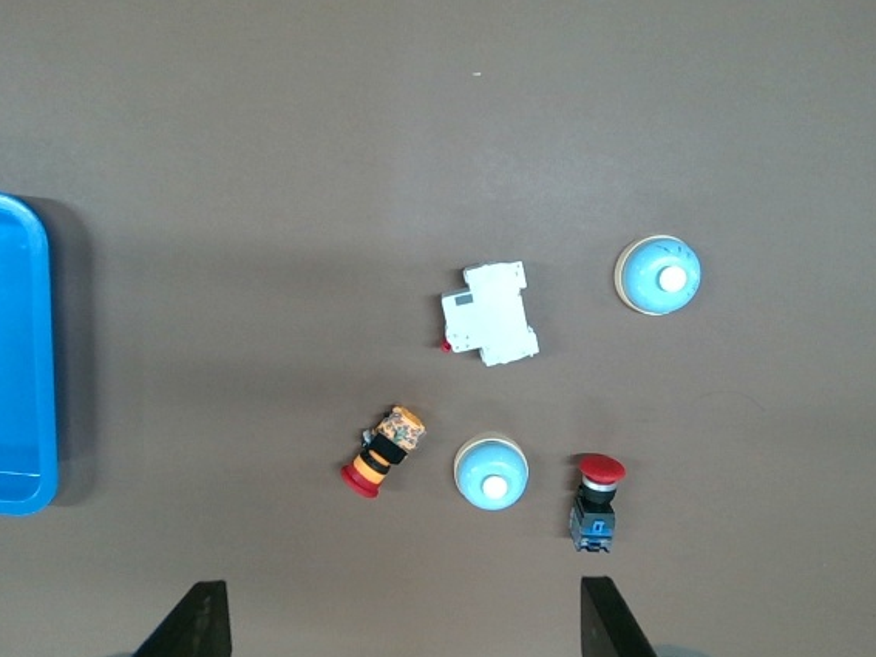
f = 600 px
The approach-axis offset between the TCP and the white plastic circuit breaker is 307 millimeters.
The alignment correction needed for the white plastic circuit breaker in the gripper frame is 44 millimeters right and 69 millimeters up.
